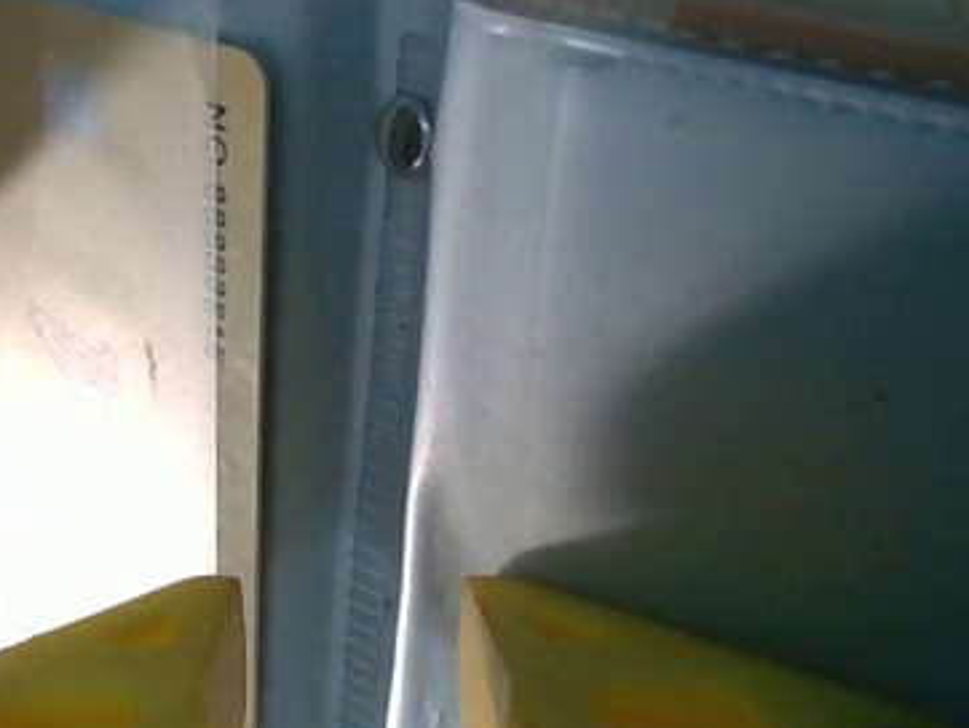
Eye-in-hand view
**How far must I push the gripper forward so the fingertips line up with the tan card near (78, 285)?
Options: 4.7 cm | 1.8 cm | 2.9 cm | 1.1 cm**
2.9 cm

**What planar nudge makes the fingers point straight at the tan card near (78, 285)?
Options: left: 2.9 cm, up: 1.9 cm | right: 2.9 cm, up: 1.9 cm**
left: 2.9 cm, up: 1.9 cm

